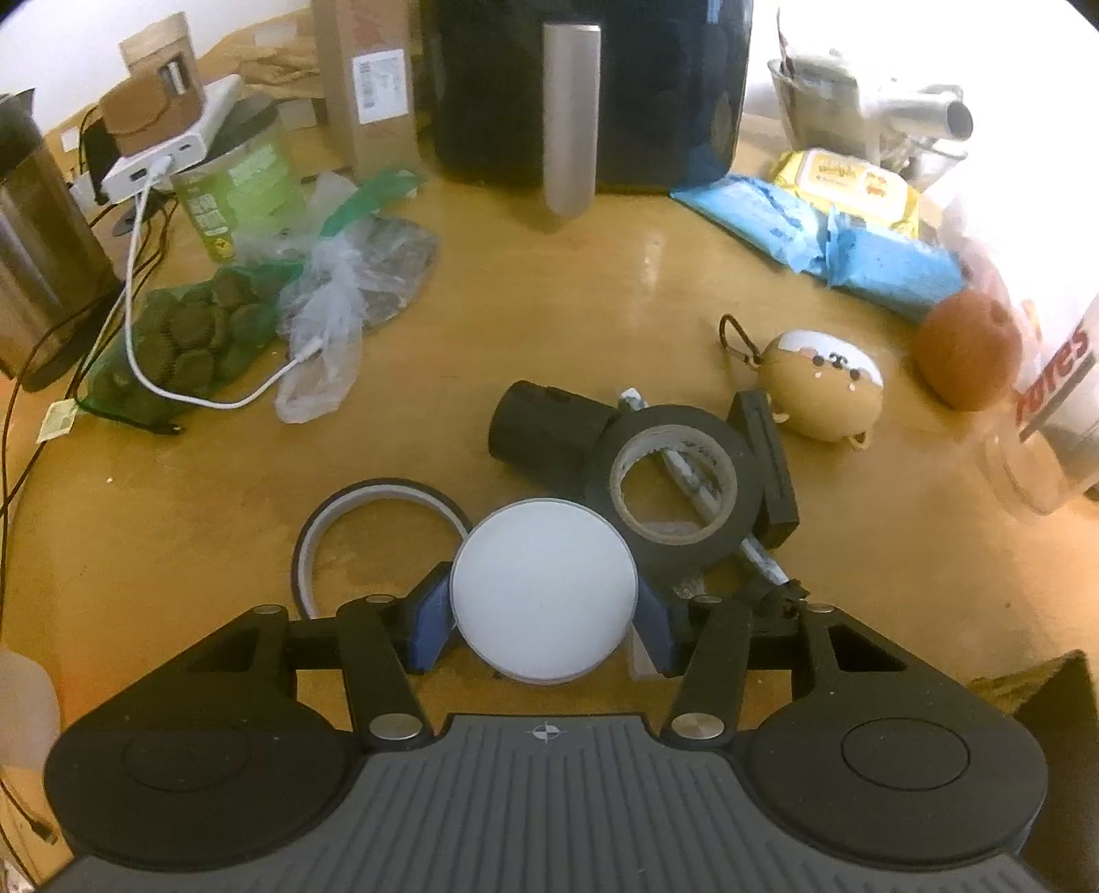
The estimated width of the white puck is 2.0 inches.
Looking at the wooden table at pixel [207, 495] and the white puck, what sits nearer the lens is the white puck.
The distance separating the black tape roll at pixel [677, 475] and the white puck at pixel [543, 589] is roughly 4.5 inches.
